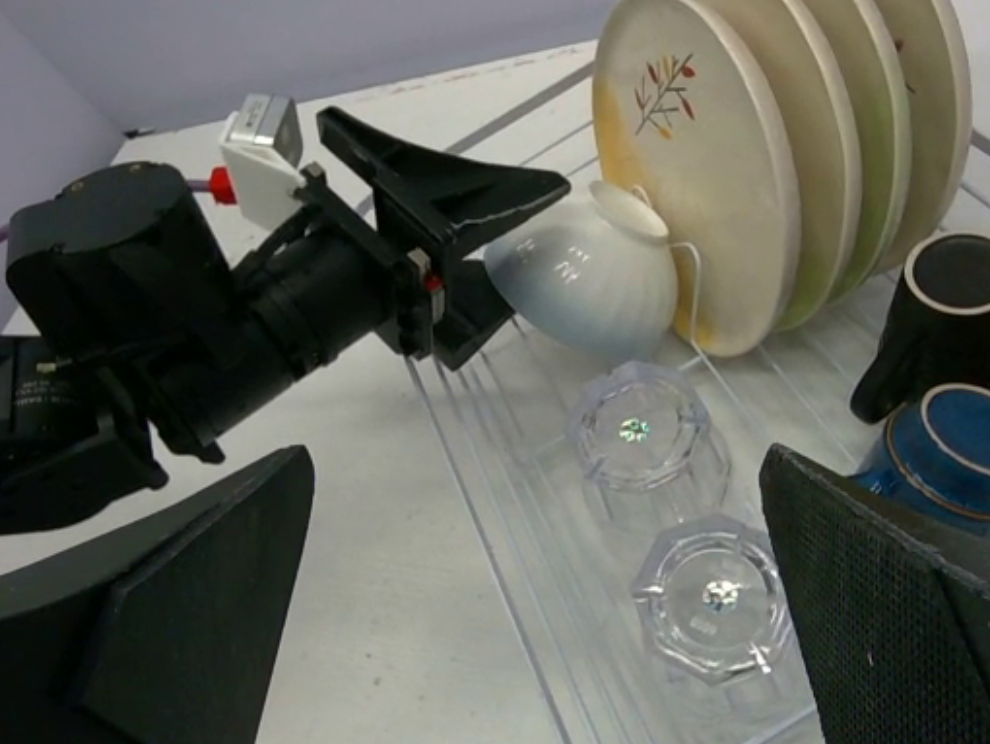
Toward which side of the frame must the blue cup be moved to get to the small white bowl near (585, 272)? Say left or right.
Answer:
Left
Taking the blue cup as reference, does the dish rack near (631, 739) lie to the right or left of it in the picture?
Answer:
Left
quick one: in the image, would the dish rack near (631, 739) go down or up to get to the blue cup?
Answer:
Up
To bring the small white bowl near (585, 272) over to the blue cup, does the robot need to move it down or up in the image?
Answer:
Down
